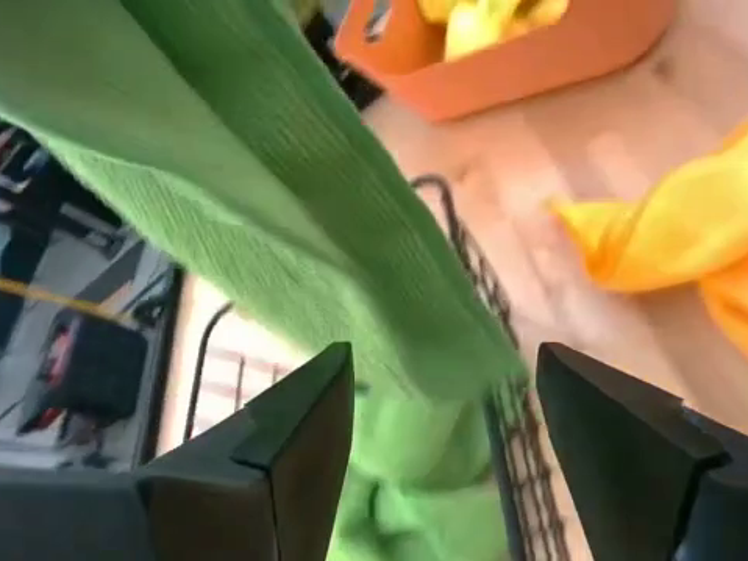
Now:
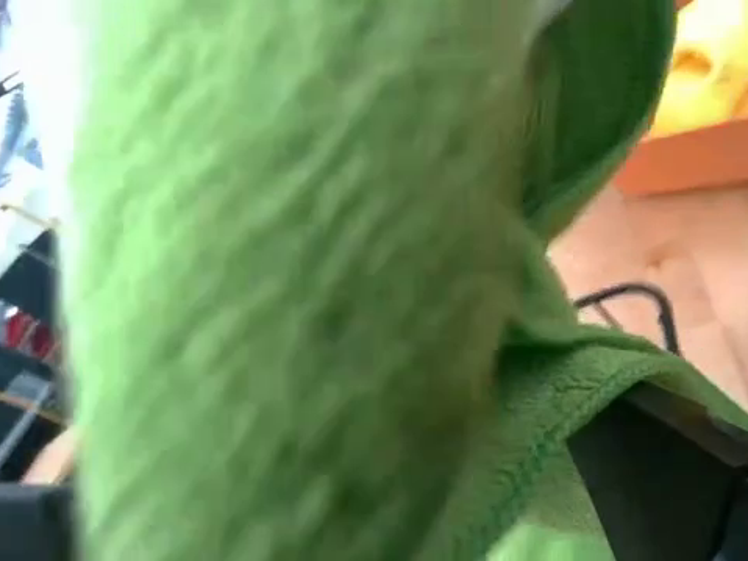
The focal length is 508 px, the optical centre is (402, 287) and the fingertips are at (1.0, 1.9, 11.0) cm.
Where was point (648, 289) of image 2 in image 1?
[437, 180]
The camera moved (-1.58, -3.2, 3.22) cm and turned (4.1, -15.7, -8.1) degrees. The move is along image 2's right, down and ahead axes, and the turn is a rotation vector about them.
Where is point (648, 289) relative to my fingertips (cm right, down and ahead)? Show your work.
Match in image 1: (437, 180)
Lens distortion: small
Without the rotation = (437, 180) rotated by (-4.1, 15.7, 8.1) degrees = (595, 229)
Disparity in y = 229 - 289 = -60 px
Pixels from centre = 229 - 287 = -58 px
Depth = (focal length · move down - pixels from centre · move ahead) / disparity = (508 · (-3.2) - (-58) · 3.22) / (-60) = (-1625.6 - (-186.76)) / (-60) = -1438.84 / (-60) = 24.0 cm
Right of the camera = (x - centre x) · depth / focal length = (648 - 402) · 24.0 / 508 = 11.6 cm
Down from the camera = (y - centre y) · depth / focal length = (289 - 287) · 24.0 / 508 = 0.1 cm
From the fingertips = (right, down, depth) - fingertips = (11.6, 0.1, 24.0) - (1.0, 1.9, 11.0) = (10.6, -1.8, 13.0) cm
Between the fingers? no
